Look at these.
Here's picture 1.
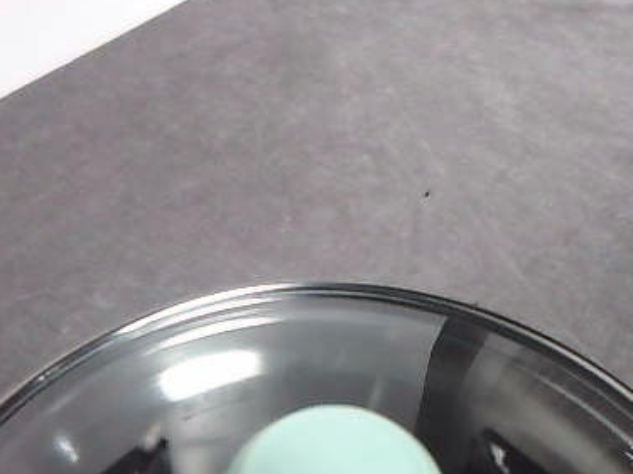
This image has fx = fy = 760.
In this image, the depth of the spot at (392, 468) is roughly 10.2 centimetres.
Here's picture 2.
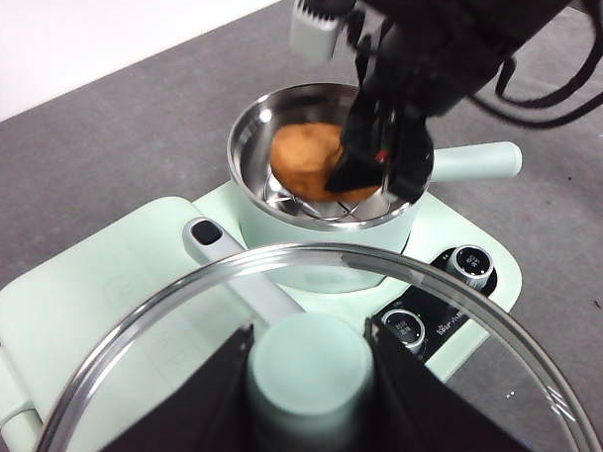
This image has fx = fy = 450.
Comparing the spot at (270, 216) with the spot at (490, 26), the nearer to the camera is the spot at (490, 26).
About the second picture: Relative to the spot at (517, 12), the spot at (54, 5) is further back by 32.2 centimetres.
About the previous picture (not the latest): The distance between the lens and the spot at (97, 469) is 16.0 centimetres.
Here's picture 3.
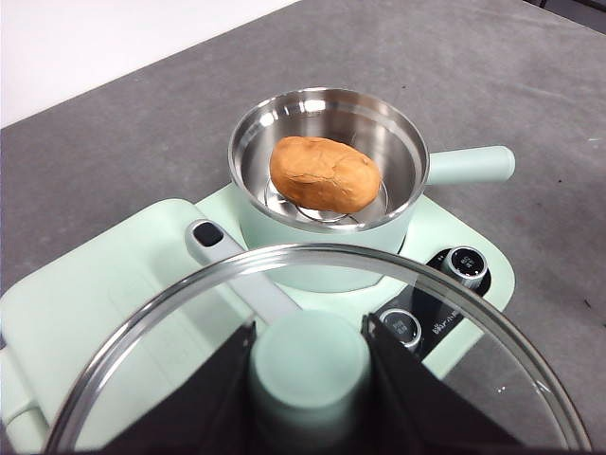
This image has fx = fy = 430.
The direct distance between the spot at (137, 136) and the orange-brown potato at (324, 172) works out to 32.6 centimetres.
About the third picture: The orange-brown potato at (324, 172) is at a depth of 32.7 centimetres.
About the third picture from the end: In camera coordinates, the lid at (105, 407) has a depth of 16.6 centimetres.
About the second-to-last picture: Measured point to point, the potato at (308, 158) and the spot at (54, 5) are 41.1 centimetres apart.
